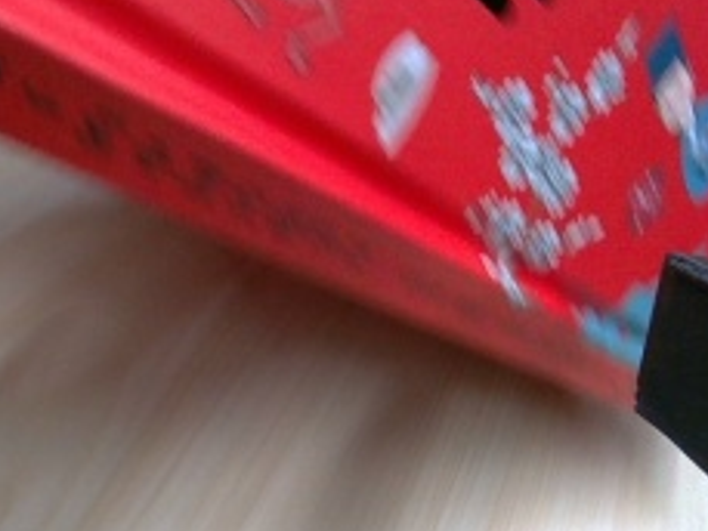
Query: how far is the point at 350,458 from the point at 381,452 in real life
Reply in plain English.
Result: Measured point to point, the point at 381,452 and the point at 350,458 are 0.4 inches apart.
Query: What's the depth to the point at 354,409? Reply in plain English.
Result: The camera is separated from the point at 354,409 by 7.4 inches.
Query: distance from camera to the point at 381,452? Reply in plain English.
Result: Looking through the camera, the point at 381,452 is about 7.2 inches away.
